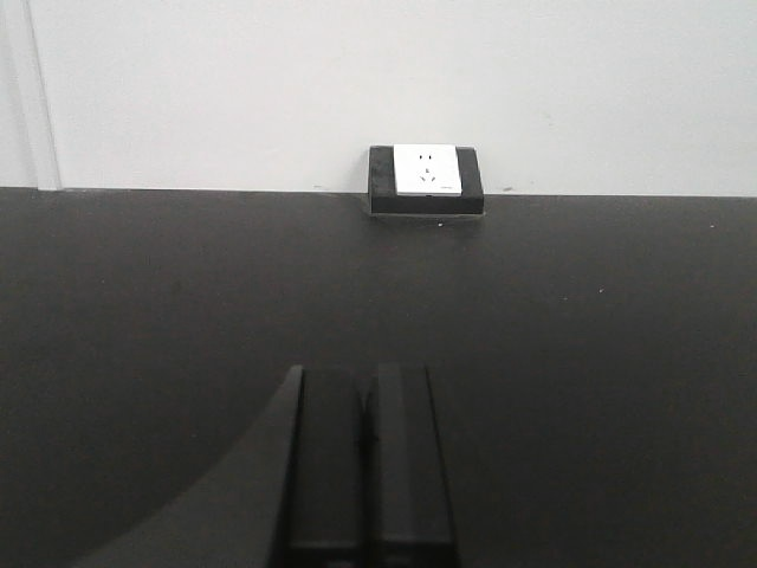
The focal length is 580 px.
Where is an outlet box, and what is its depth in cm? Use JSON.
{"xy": [427, 170], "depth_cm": 76.3}
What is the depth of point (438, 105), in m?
0.78
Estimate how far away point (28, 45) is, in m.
0.72
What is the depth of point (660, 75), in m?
0.78
